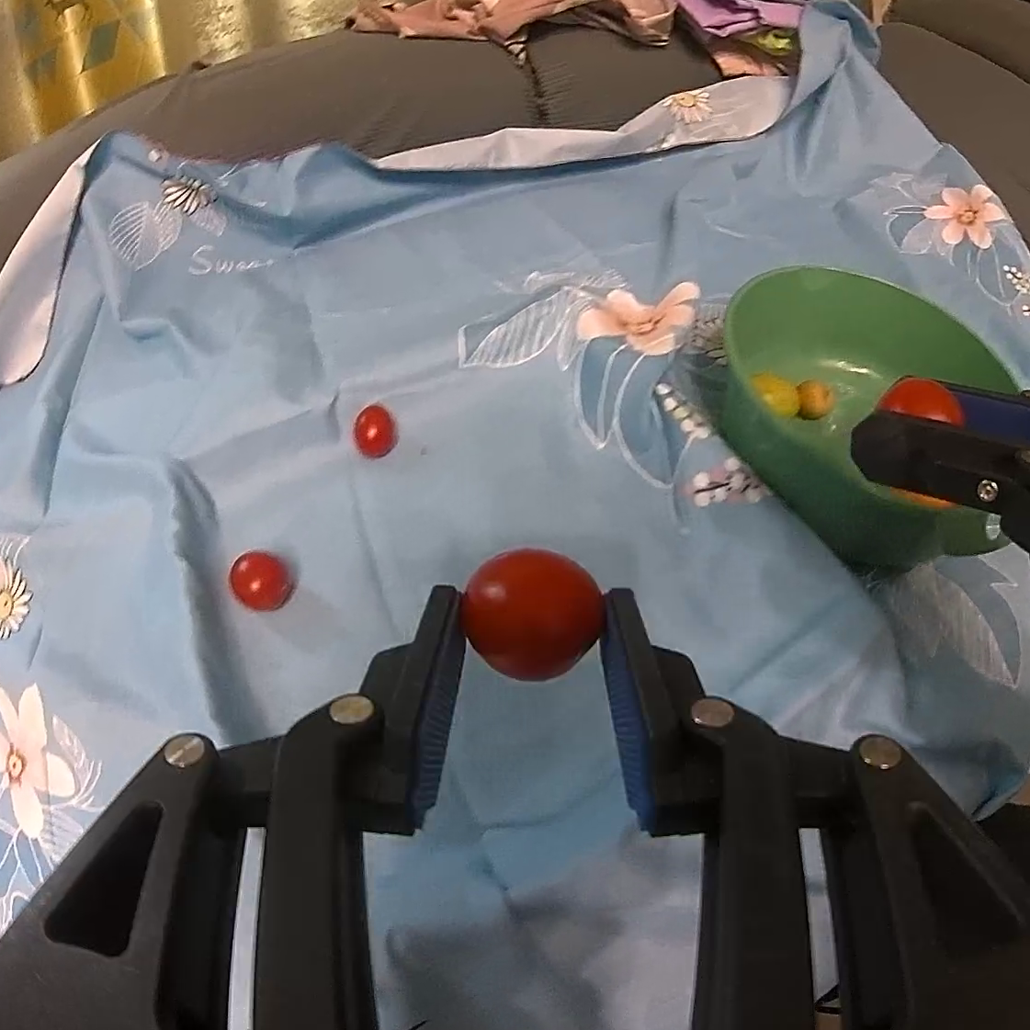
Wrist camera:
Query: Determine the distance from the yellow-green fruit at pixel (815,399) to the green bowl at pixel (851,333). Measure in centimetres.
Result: 7.3 centimetres.
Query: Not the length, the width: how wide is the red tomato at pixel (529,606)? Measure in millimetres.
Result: 28 millimetres.
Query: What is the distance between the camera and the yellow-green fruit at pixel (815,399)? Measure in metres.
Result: 0.329 metres.
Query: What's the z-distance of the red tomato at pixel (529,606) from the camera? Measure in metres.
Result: 0.107 metres.
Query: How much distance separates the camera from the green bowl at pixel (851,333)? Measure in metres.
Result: 0.351 metres.
